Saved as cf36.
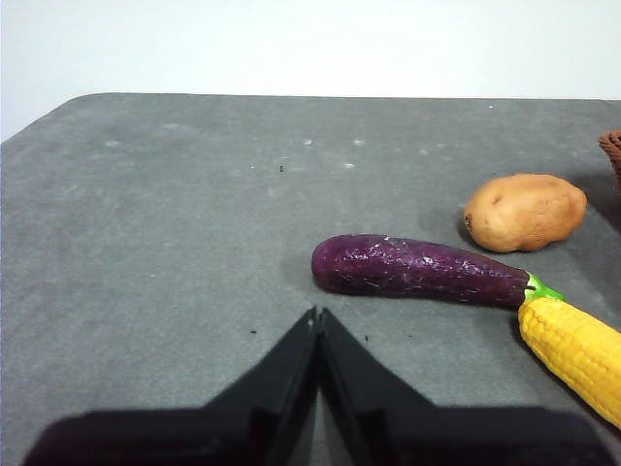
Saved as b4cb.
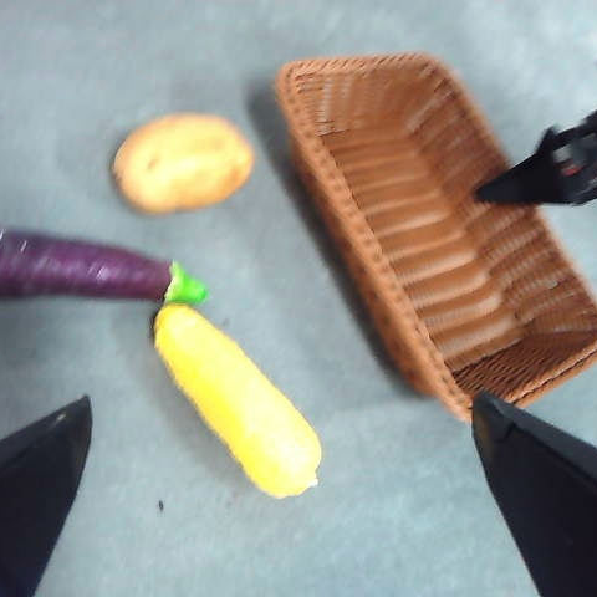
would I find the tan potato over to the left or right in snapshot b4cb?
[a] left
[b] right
[a] left
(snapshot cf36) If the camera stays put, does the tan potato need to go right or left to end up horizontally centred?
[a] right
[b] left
[b] left
